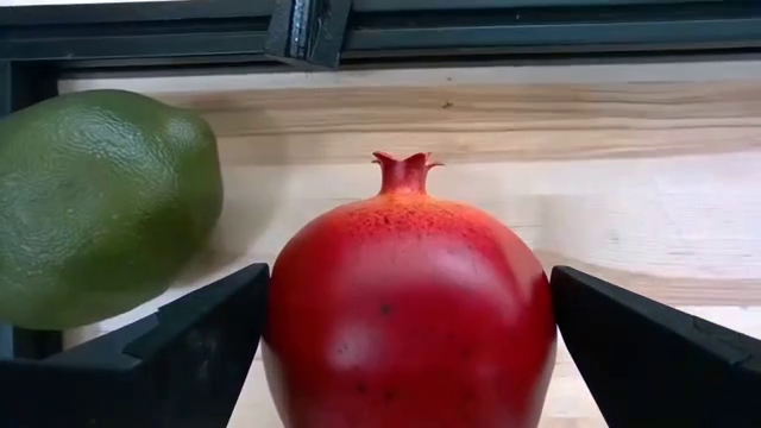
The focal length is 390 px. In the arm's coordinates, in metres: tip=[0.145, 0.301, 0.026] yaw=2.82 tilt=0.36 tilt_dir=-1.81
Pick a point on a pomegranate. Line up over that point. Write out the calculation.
Pomegranate: pixel (410, 328)
Spot straight below the gripper: (418, 284)
Error right in the picture ≈ -0.004 m
Error up in the picture ≈ -0.004 m
Picture right, in the arm's axes = (cos(yaw), sin(yaw)) = (cos(2.82), sin(2.82)) = (-0.949, 0.316)
Picture up, in the arm's axes = (-sin(yaw), cos(yaw)) = (-0.316, -0.949)
Move = error right × picture right + error up × picture up = -0.004 × (-0.949, 0.316) + (-0.004) × (-0.316, -0.949) = (0.005, 0.003) m
New position = tip + move = (0.145, 0.301) + (0.005, 0.003) = (0.150, 0.304) m
Distance to move = √(0.005² + 0.003²) = 0.006 m
Already lined up (within 0.02 m)? 0.006 < 0.02, so yes
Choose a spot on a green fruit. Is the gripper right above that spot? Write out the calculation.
Green fruit: pixel (112, 176)
Spot straight below the gripper: (418, 284)
Error right in the picture ≈ -0.082 m
Error up in the picture ≈ 0.031 m
Picture right, in the arm's axes = (cos(yaw), sin(yaw)) = (cos(2.82), sin(2.82)) = (-0.949, 0.316)
Picture up, in the arm's axes = (-sin(yaw), cos(yaw)) = (-0.316, -0.949)
Move = error right × picture right + error up × picture up = -0.082 × (-0.949, 0.316) + 0.031 × (-0.316, -0.949) = (0.068, -0.055) m
New position = tip + move = (0.145, 0.301) + (0.068, -0.055) = (0.213, 0.246) m
Distance to move = √(0.068² + (-0.055)²) = 0.087 m
Lined up (within 0.02 m)? 0.087 ≥ 0.02, so no
